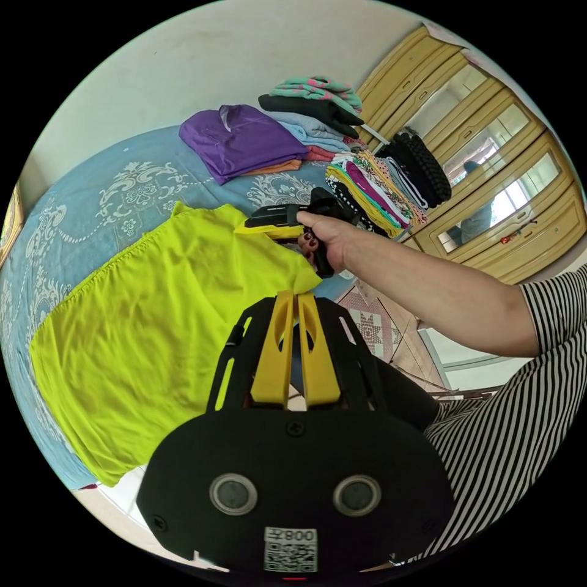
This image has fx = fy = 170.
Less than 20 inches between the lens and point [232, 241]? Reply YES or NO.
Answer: YES.
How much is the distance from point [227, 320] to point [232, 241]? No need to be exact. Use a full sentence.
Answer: From point [227, 320] to point [232, 241] it is 6 inches.
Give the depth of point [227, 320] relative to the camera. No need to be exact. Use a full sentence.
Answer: From the viewpoint of this photo, point [227, 320] is 10 inches away.
